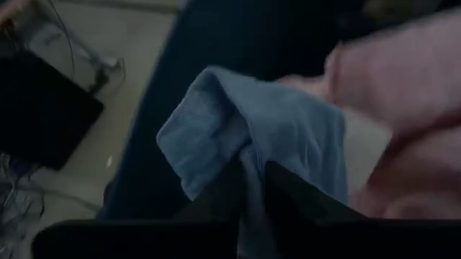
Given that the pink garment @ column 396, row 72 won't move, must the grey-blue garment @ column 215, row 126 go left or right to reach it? Right
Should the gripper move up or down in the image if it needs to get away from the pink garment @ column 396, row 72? Down
